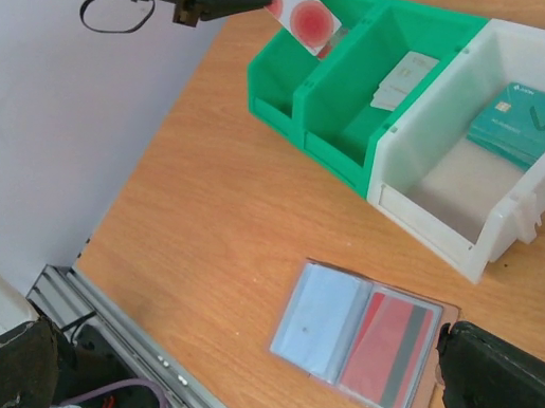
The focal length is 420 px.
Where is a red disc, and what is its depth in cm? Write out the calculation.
Pixel: (311, 20)
Endpoints: (295, 6), (328, 39)
Span in the image = sqrt((328 - 295)^2 + (39 - 6)^2) = 47 px
Physical span ≈ 5.2 cm
Depth = focal length * physical span / span in the image = 420 * 5.2 / 47 = 46.5 cm
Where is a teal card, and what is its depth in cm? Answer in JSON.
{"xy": [525, 119], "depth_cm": 35.0}
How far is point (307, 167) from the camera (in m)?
0.499
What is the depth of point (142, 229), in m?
0.642
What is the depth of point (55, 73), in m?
0.689
